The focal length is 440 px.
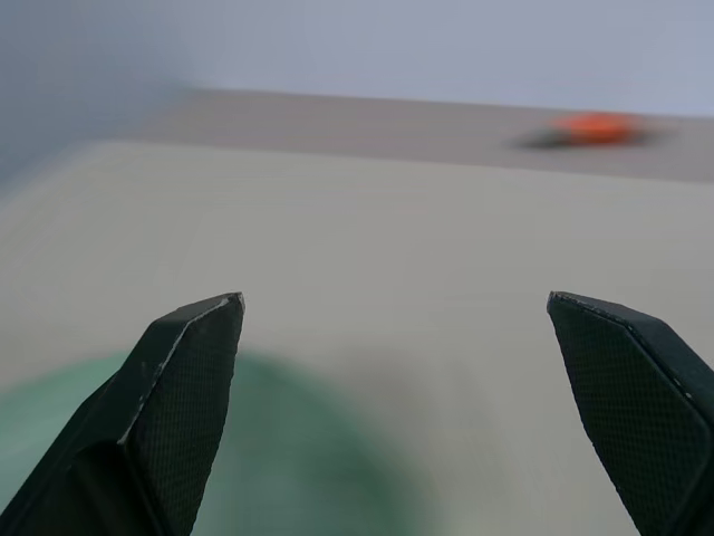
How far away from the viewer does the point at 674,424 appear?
6.3cm

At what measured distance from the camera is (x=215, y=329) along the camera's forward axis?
0.278ft

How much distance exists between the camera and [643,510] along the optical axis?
6.9cm

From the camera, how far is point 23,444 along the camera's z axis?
15.3cm

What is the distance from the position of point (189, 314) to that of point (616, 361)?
0.248 feet

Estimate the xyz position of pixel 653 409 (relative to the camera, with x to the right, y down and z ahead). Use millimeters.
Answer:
(45, 21, 67)

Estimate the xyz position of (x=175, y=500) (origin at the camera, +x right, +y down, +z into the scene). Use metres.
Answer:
(-0.027, 0.034, 0.065)

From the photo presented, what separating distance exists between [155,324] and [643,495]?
0.275 feet

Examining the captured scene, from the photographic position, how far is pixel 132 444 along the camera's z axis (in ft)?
0.187

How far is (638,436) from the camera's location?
2.78 inches

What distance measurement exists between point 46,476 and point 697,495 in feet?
0.278

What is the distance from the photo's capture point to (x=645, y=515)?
6.8cm

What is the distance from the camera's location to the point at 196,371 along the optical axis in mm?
75

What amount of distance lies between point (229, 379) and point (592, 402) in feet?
0.237

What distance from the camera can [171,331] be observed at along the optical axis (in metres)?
0.073

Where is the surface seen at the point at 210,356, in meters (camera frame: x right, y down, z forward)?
(-0.027, 0.016, 0.081)

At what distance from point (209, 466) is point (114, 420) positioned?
1.04 inches
